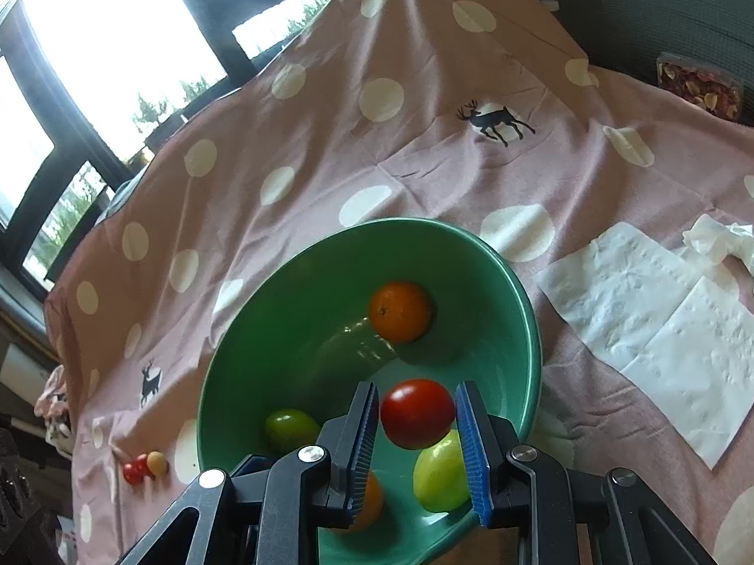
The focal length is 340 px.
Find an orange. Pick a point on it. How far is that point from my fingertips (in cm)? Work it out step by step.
Where the fingertips would meet: pixel (421, 397), depth ≈ 12.9 cm
Orange: pixel (399, 307), depth ≈ 21.7 cm
Ahead = object depth - fingertip depth = 21.7 - 12.9 = 8.8 cm
Right of the fingertips ≈ -1.3 cm
Down from the fingertips ≈ -3.4 cm
Straight-line distance = √(ahead² + right² + down²) = √(8.8² + (-1.3)² + (-3.4)²) = 9.5 cm
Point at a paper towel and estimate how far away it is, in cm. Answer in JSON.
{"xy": [648, 315], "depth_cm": 18.4}
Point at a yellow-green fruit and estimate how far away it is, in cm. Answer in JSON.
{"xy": [439, 470], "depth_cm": 14.8}
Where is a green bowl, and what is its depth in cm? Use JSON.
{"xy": [300, 344], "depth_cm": 23.7}
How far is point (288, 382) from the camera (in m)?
0.231
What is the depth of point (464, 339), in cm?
21.0
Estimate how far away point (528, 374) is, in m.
0.116
